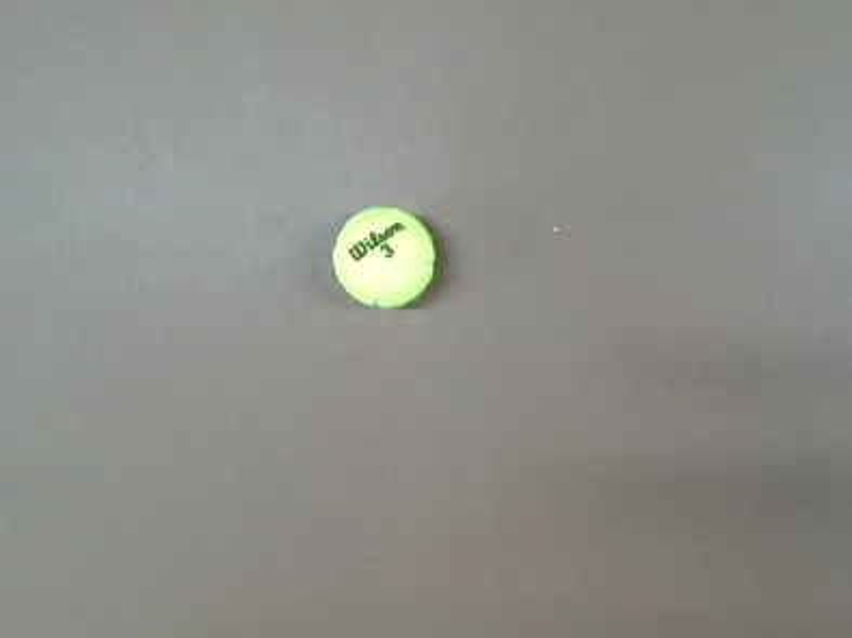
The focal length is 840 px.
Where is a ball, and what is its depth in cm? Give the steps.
Location: (385, 254)
Edge pixels: (334, 258), (433, 258)
Span in the image = 433 - 334 = 99 px
True span ~ 6.6 cm
Distance = focal length * true span / span in the image = 840 * 6.6 / 99 = 56.0 cm
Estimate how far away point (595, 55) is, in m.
0.588
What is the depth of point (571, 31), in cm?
58.6
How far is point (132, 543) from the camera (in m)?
0.645
